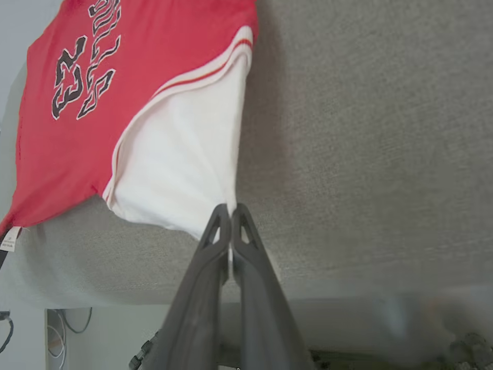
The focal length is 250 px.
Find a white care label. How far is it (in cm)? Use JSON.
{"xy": [8, 242], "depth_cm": 33.0}
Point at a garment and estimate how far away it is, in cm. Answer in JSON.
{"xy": [122, 53], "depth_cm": 22.1}
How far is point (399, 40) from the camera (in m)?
0.12
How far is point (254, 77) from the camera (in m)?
0.16
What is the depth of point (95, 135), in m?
0.24
